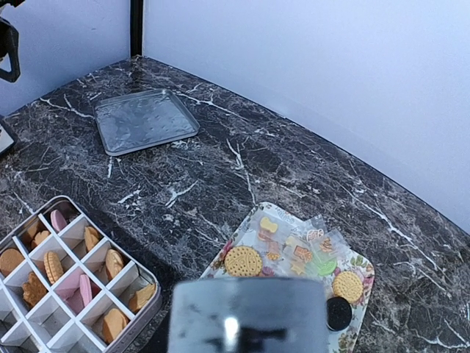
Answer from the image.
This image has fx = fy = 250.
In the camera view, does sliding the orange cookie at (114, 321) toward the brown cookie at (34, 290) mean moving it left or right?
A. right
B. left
B.
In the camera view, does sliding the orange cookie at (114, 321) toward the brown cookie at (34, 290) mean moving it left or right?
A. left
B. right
A.
